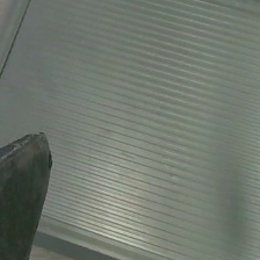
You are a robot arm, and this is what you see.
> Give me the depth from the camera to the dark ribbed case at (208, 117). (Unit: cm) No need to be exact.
About 32 cm.
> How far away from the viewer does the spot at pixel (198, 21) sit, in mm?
About 335 mm.
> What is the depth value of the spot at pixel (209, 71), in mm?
About 328 mm.
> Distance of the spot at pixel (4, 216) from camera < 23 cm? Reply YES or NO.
YES.
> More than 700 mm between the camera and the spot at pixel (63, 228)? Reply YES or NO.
NO.
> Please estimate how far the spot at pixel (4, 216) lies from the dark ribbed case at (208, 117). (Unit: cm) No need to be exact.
About 22 cm.
